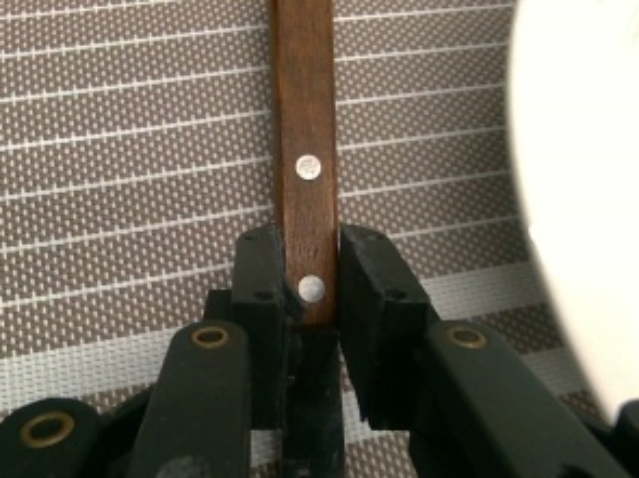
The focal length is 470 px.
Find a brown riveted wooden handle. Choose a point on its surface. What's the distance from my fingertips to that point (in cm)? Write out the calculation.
Where the fingertips would meet: pixel (304, 268), depth ~ 11.2 cm
Brown riveted wooden handle: pixel (302, 200), depth ~ 9.8 cm
Forward = object depth - fingertip depth = 9.8 - 11.2 = -1.4 cm
Right of the fingertips ~ -0.2 cm
Down from the fingertips ~ -1.4 cm
Distance = sqrt(forward**2 + right**2 + down**2) = sqrt((-1.4)**2 + (-0.2)**2 + (-1.4)**2) = 2.0 cm
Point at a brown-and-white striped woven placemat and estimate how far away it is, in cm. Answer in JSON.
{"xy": [100, 124], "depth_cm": 12.0}
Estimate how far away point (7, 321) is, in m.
0.107
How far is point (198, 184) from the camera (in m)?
0.118
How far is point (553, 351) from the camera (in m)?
0.115
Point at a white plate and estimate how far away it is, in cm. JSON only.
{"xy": [614, 96], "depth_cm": 10.6}
